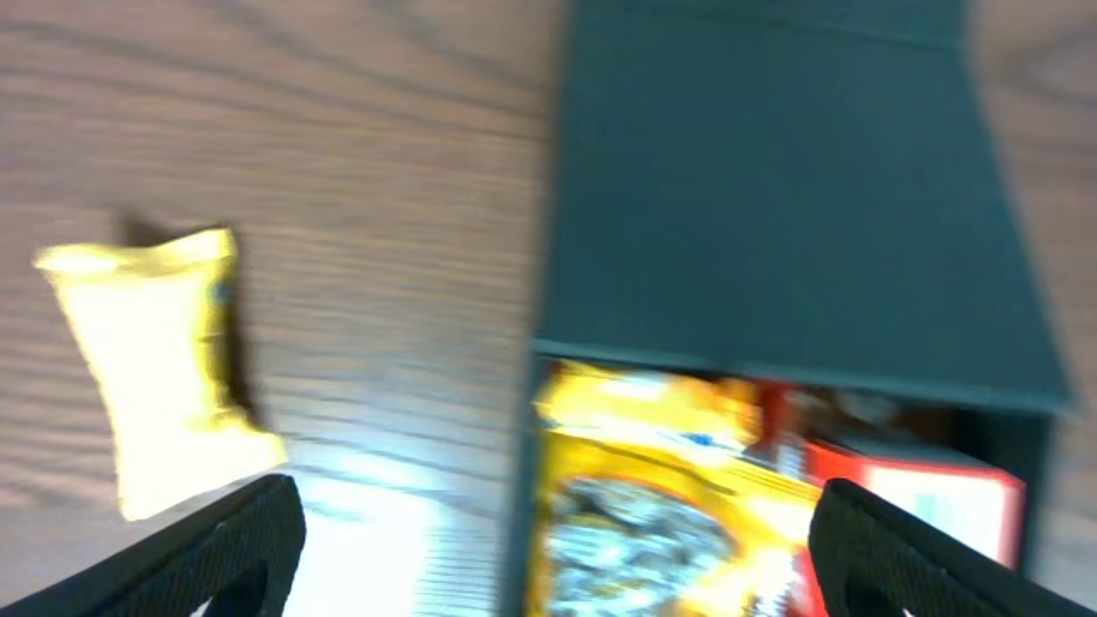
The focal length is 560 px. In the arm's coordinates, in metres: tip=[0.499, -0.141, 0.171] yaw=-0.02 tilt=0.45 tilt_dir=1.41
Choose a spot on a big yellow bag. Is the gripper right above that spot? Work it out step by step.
Big yellow bag: at (139, 293)
Where the gripper would land: (529, 401)
Gap right in the image: about -0.164 m
Gap up in the image: about 0.037 m
Image right, in the arm's axes = (cos(yaw), sin(yaw)) = (cos(-0.02), sin(-0.02)) = (1.000, -0.020)
Image up, in the arm's axes = (-sin(yaw), cos(yaw)) = (0.020, 1.000)
Move = gap right * image right + gap up * image up = -0.164 * (1.000, -0.020) + 0.037 * (0.020, 1.000) = (-0.163, 0.040) m
New position = tip + move = (0.499, -0.141) + (-0.163, 0.040) = (0.336, -0.101) m
Distance to move = sqrt((-0.163)^2 + 0.040^2) = 0.168 m
Lined up (within 0.02 m)? 0.168 >= 0.02, so no
